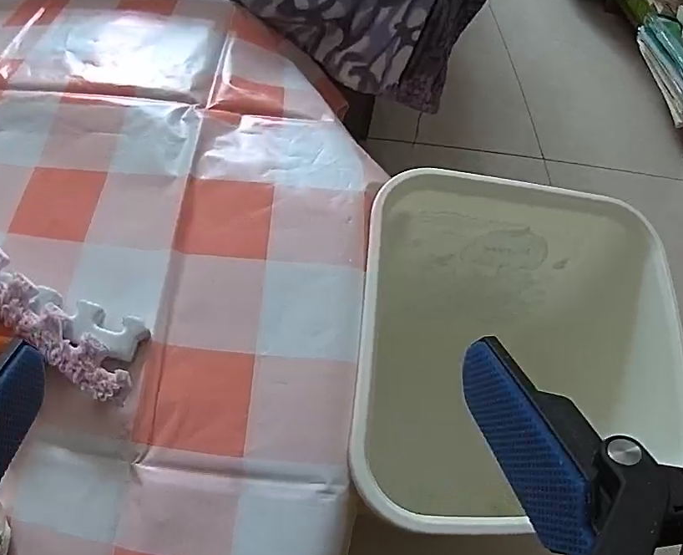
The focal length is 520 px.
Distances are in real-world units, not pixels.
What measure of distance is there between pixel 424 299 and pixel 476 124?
395 millimetres

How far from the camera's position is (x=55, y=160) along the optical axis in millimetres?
303

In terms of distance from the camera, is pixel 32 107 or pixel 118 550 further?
pixel 32 107

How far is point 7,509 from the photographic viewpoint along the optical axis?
7.92 inches

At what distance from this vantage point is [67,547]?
20.0 centimetres

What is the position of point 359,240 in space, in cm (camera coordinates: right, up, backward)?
(1.1, 2.2, -30.3)

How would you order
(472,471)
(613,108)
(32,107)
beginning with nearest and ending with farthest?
(32,107) → (472,471) → (613,108)

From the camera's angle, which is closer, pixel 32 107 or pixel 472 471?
pixel 32 107

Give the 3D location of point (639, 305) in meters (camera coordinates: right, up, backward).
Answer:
(0.223, -0.028, -0.339)

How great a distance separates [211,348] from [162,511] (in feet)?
0.292

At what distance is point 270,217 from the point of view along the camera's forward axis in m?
0.303

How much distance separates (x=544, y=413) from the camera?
0.087 metres

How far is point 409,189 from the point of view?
13.07 inches

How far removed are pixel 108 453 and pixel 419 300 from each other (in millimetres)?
301

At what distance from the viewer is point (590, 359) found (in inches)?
15.52

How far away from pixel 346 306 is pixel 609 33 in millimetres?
1048

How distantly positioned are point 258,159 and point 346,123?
0.348 m

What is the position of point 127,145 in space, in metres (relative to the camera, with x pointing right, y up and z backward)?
(-0.142, 0.086, -0.315)

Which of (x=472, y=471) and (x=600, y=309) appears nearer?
(x=600, y=309)

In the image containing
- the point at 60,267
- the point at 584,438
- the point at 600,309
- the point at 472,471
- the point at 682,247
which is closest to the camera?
the point at 584,438

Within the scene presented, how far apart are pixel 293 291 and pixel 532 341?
0.303 meters

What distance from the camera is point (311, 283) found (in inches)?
11.24

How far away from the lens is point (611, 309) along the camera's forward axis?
372mm
